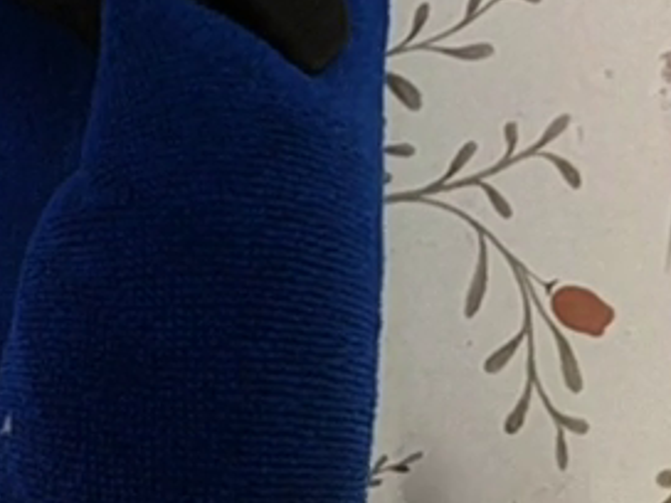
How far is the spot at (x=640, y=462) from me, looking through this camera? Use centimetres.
12.6

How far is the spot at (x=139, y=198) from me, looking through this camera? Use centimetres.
9.7

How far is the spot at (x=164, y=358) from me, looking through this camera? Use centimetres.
9.3

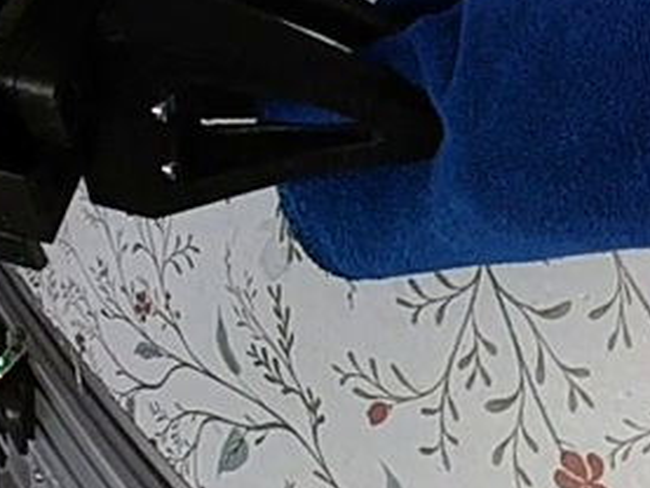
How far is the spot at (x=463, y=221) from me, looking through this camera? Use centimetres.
17.1

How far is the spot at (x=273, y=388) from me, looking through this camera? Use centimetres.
30.1

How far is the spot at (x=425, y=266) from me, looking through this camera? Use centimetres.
19.7

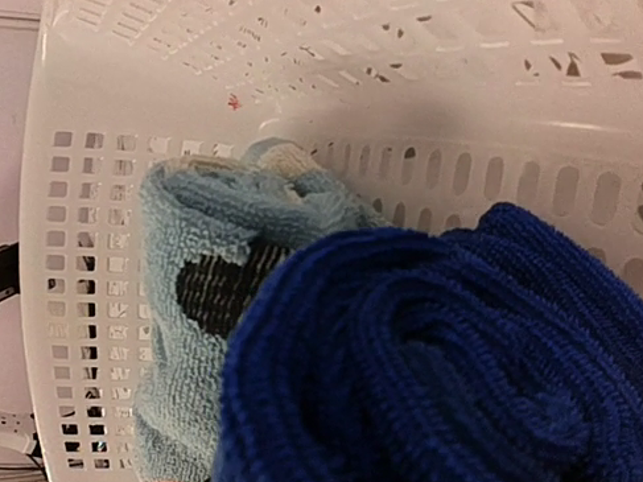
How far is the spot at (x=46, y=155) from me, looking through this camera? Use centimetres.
16.1

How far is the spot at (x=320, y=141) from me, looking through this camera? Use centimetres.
16.0

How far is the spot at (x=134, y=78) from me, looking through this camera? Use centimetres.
15.8

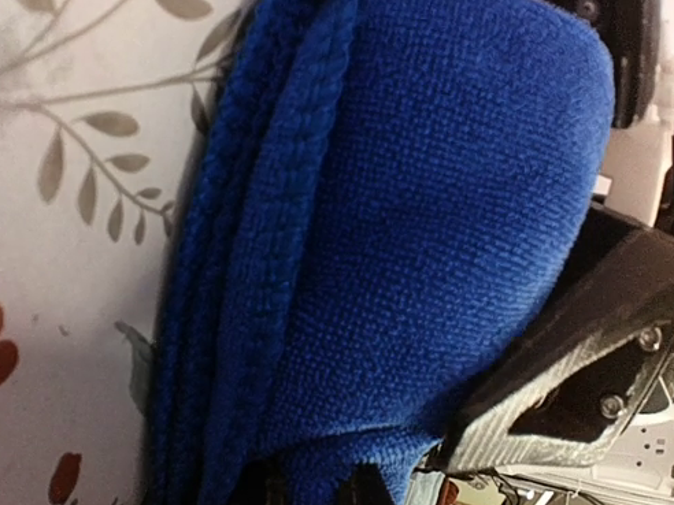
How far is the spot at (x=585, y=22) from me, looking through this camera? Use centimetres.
10.5

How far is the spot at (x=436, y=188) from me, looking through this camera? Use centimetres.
6.9

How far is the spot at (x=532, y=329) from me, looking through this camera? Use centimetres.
8.4

